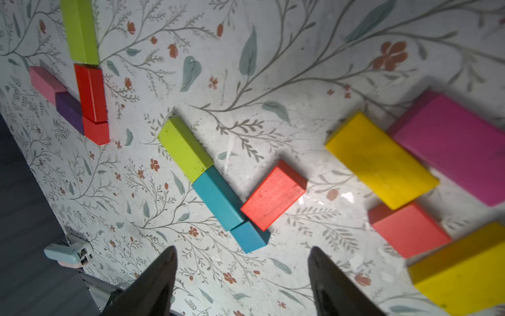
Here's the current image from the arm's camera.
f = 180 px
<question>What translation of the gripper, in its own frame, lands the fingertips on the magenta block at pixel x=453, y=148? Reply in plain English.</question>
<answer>4.4 inches right, 1.9 inches up and 1.0 inches forward, gripper frame.</answer>
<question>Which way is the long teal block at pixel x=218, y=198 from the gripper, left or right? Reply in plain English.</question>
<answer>Easy: left.</answer>
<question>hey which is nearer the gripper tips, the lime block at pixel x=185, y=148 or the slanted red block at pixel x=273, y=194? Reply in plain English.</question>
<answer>Closest is the slanted red block.</answer>
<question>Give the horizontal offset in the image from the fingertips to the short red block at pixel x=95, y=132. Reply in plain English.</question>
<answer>7.8 inches left, more or less.</answer>
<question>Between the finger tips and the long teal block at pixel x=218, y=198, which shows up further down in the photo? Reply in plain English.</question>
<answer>In the photo, the finger tips appear further down.</answer>
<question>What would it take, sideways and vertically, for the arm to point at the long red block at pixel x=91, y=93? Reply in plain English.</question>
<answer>About 7.3 inches left and 2.1 inches up.</answer>
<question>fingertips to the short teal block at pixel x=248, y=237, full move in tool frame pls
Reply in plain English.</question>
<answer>Using the gripper's own axes, the move from the fingertips to the short teal block at pixel x=248, y=237 is 0.1 inches right, 2.3 inches down and 2.4 inches forward.</answer>
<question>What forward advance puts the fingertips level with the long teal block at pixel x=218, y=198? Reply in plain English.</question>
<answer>Still 3.1 inches.</answer>
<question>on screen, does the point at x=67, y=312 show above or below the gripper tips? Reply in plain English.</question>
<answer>The point at x=67, y=312 appears below the gripper tips in the frame.</answer>
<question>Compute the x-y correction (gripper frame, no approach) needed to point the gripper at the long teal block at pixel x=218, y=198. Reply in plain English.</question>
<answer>The in-plane displacement from the gripper axis to the long teal block at pixel x=218, y=198 amounts to 1.1 inches left and 1.1 inches down.</answer>
